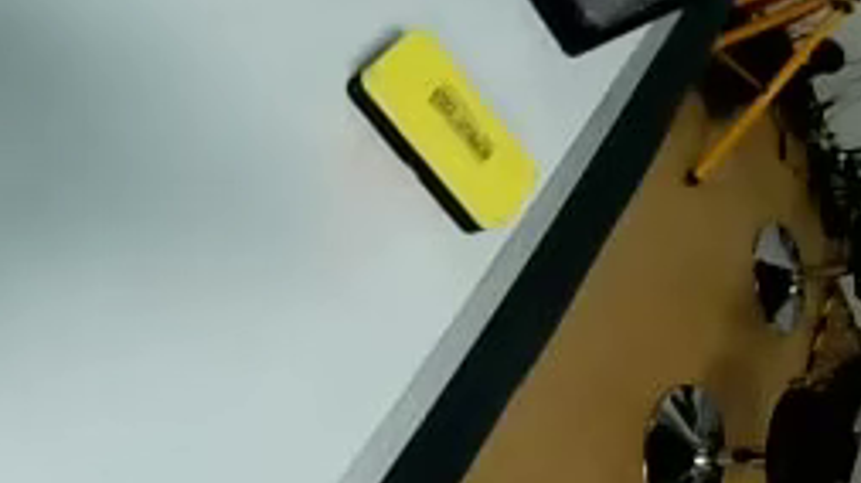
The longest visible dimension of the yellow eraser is 11.1 cm.
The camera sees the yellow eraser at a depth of 36.1 cm.
